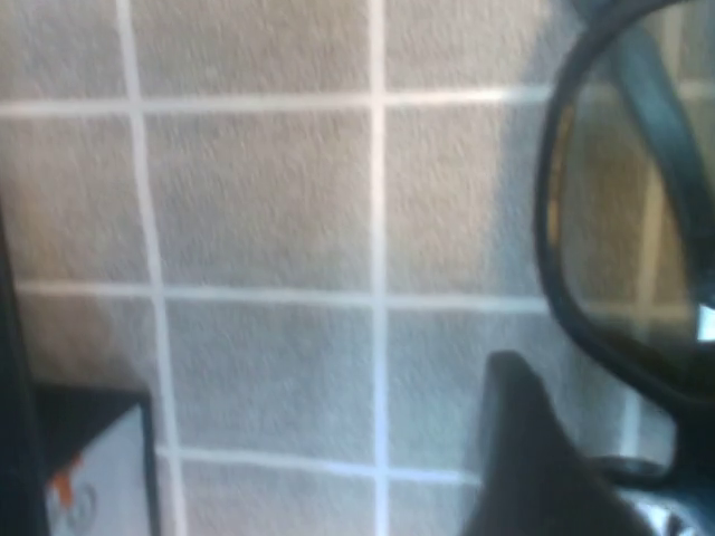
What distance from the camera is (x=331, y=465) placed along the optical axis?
5.83 inches

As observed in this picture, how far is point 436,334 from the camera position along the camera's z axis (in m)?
0.135

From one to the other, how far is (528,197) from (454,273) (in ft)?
0.065

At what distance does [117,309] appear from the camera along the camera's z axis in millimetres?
149

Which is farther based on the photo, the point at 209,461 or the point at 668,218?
the point at 209,461

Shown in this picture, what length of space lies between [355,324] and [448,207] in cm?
3.1

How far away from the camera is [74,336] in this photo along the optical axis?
153mm

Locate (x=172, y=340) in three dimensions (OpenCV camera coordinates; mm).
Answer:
(-39, 14, 148)

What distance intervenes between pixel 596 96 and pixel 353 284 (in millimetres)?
56

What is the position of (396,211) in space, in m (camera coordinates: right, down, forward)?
(0.009, -0.012, 0.130)

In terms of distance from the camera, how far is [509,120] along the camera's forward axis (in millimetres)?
121

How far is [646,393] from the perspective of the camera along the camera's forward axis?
124 mm

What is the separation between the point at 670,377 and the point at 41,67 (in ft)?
0.450

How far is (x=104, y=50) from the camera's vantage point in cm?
13.3

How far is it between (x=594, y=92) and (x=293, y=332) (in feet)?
0.242

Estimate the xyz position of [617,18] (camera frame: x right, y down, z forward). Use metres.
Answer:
(0.044, -0.042, 0.111)

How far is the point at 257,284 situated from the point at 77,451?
0.156 feet

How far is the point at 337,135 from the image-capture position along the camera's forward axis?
12.8 centimetres

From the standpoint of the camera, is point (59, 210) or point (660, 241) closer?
point (660, 241)

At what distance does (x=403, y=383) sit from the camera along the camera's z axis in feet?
0.456
